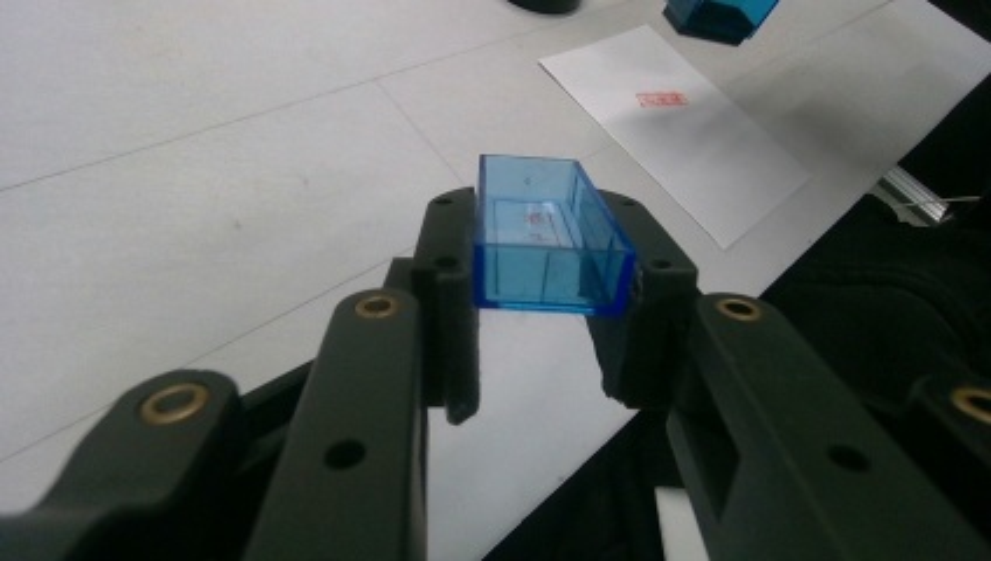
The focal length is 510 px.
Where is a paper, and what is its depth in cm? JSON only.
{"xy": [683, 129], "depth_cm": 29.9}
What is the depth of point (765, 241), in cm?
27.2
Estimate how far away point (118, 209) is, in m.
0.187
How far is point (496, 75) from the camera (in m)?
0.279
